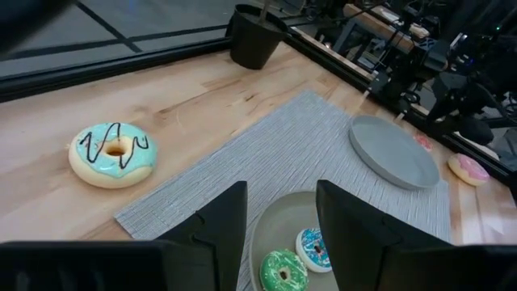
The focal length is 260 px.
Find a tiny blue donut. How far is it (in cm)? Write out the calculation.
Location: (311, 250)
Opposite edges: (304, 229), (318, 271)
Span in the image = √((318 - 304)² + (271 - 229)²) = 44 px
Actual span ≈ 4.6 cm
Distance = focal length · actual span / span in the image = 260 · 4.6 / 44 = 27.2 cm
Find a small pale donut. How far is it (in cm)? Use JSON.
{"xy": [111, 150], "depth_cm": 28.5}
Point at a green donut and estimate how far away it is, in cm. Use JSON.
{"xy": [283, 267], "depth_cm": 25.6}
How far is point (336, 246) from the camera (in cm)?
8.5
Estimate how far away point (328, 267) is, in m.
0.28
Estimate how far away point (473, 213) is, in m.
0.50
